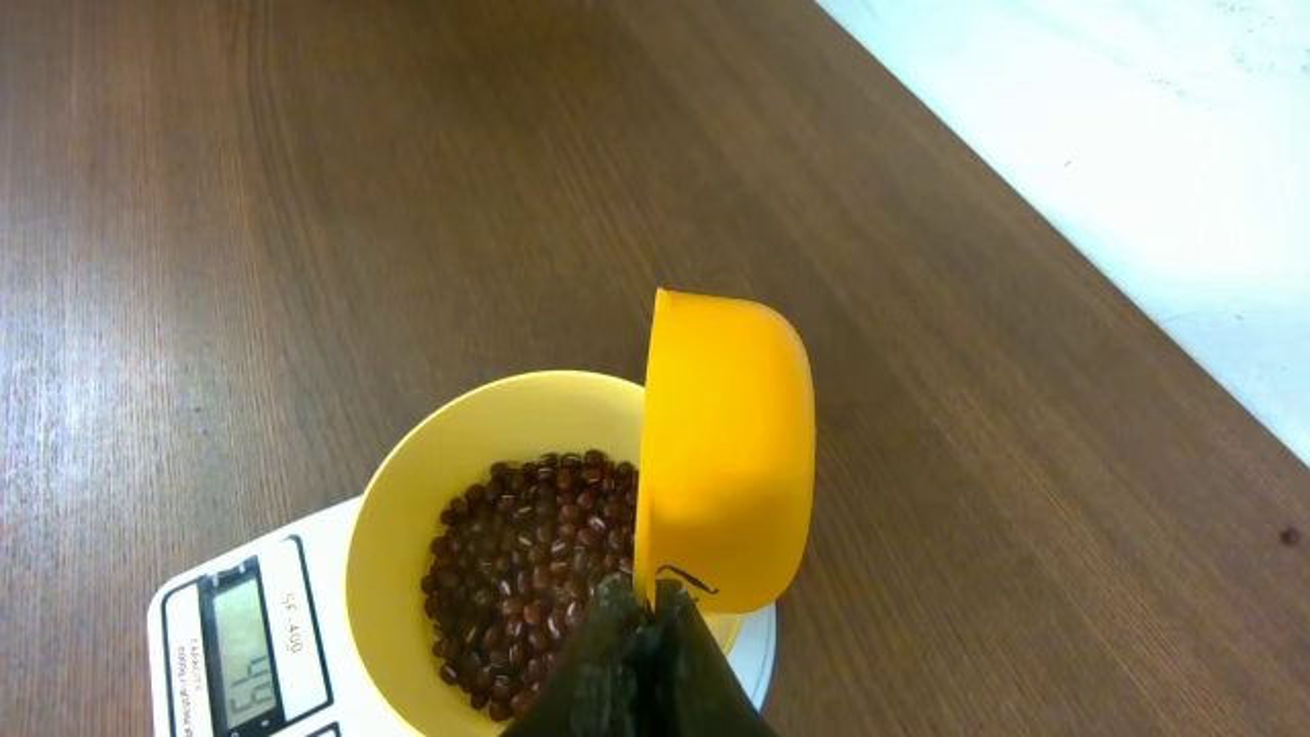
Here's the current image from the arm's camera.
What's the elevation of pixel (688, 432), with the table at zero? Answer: 183 millimetres
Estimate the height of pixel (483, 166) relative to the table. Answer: 0 millimetres
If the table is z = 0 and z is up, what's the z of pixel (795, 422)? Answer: 179 millimetres
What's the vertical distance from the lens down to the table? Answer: 279 millimetres
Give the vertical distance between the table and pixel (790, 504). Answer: 175 millimetres
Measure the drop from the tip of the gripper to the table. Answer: 181 millimetres
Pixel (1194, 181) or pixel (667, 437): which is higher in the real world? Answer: pixel (667, 437)
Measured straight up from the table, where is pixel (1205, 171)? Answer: 78 millimetres
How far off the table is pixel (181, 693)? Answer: 16 millimetres
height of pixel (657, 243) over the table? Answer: 0 millimetres
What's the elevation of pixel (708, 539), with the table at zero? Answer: 174 millimetres
